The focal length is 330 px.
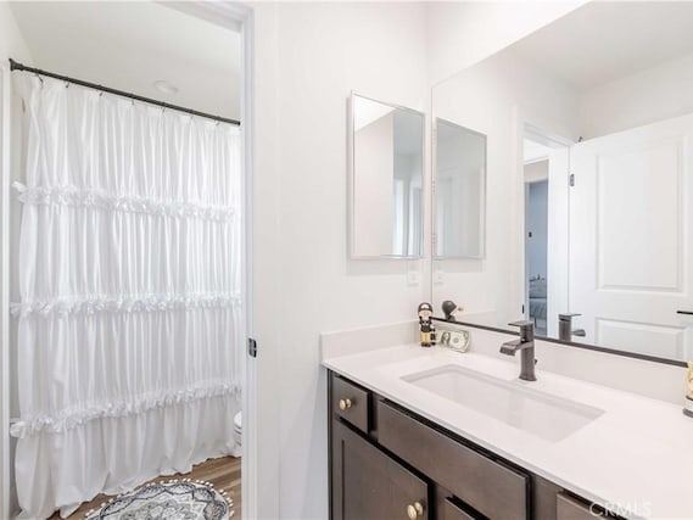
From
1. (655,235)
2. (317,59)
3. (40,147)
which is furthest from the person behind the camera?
(40,147)

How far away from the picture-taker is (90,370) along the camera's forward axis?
1738mm

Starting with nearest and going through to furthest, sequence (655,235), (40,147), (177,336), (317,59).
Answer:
1. (655,235)
2. (317,59)
3. (40,147)
4. (177,336)

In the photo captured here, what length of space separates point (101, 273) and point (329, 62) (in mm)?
1581

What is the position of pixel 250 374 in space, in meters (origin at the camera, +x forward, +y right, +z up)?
(1.17, -0.34, -0.41)

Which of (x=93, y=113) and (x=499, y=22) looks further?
(x=93, y=113)

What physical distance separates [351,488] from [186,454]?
4.62 feet

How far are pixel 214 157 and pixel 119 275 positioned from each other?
2.99 feet

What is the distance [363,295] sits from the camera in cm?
138

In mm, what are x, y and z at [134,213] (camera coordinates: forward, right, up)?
(1866, -1204, 262)

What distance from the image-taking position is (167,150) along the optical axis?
6.47ft

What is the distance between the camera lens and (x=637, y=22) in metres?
0.99

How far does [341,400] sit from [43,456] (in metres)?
1.63

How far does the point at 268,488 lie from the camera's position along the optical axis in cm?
117

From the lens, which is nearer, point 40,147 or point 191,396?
point 40,147

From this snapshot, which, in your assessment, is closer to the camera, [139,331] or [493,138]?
[493,138]

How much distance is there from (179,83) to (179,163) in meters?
0.51

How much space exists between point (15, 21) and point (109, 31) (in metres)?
0.38

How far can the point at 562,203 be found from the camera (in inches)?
45.9

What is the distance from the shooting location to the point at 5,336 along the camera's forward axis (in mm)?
1419

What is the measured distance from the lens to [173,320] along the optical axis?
1988mm

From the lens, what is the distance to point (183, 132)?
6.66 feet

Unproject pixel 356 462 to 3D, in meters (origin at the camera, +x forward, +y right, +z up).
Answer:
(1.10, 0.03, -0.67)
